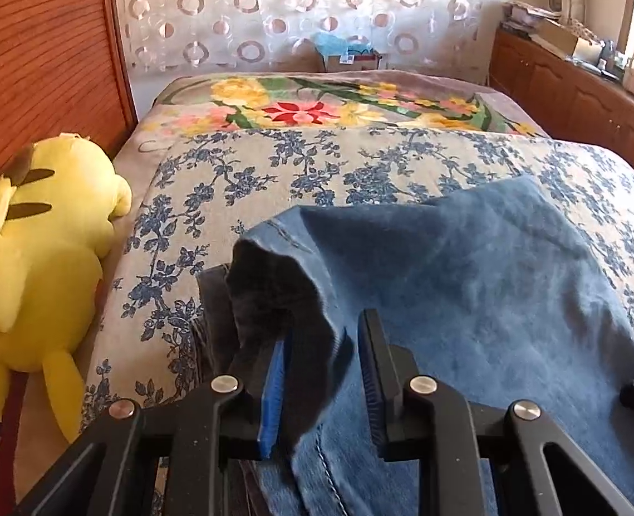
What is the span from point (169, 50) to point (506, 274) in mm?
2154

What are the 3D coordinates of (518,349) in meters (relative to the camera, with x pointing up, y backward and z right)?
(-0.051, -0.157, 0.107)

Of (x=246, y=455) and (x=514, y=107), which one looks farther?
(x=514, y=107)

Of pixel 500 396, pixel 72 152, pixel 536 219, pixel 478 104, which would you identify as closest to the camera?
pixel 500 396

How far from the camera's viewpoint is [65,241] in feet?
1.328

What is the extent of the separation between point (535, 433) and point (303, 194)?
255 mm

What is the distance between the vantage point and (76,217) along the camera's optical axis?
0.428 metres

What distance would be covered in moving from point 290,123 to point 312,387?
3.139 feet

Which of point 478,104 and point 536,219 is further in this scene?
point 478,104

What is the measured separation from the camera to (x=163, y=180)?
299mm

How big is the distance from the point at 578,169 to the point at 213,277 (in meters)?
0.459

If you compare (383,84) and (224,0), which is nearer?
(383,84)

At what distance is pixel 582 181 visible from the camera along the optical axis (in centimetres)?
33.0

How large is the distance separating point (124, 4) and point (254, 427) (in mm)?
2249

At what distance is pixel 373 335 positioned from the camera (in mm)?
98

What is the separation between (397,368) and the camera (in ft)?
0.276

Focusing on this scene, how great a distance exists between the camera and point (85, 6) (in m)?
0.594

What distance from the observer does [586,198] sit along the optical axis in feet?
1.006

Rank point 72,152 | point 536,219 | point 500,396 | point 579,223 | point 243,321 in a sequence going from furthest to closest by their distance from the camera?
point 72,152, point 579,223, point 536,219, point 500,396, point 243,321

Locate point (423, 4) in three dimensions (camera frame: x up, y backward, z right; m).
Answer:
(1.506, -1.573, 0.639)

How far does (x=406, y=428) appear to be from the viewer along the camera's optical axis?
67 mm

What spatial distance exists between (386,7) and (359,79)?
2.920ft

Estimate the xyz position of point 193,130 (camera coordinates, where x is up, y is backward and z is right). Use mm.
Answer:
(347, -857, -343)
